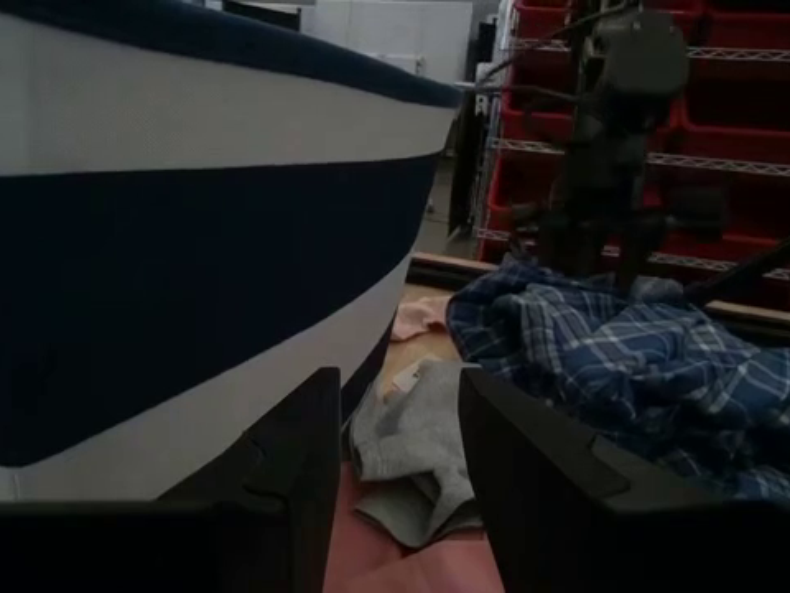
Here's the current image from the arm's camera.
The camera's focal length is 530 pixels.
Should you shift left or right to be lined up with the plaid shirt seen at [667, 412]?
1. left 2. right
2.

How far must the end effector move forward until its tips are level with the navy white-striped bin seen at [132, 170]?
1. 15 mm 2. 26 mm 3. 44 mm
1.

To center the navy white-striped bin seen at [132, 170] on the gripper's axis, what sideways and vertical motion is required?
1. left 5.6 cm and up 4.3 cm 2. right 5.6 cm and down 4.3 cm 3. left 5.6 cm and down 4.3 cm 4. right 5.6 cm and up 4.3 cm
1.

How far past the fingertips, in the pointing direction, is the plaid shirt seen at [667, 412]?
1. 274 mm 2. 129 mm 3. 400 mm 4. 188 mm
4.

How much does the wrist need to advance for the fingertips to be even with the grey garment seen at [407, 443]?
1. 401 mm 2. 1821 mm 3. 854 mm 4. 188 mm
4.

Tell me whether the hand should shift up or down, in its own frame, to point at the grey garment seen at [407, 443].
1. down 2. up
1.

